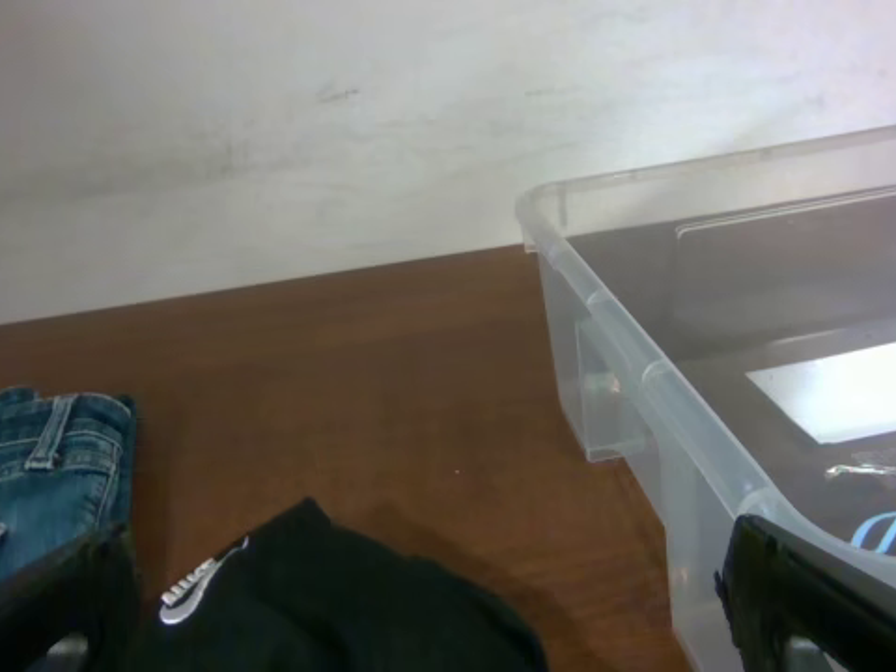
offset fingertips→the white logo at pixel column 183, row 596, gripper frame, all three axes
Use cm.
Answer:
left 9.8 cm, down 12.1 cm and forward 9.5 cm
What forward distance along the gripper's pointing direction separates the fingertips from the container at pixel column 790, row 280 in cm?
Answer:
28.8 cm
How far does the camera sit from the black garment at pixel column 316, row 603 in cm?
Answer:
23.8 cm
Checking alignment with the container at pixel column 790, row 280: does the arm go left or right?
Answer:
right
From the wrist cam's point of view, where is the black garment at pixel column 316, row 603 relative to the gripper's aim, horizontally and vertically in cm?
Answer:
left 4.7 cm and down 12.7 cm
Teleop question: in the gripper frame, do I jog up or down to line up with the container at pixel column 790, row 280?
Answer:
down
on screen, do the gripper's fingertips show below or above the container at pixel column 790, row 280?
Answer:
below
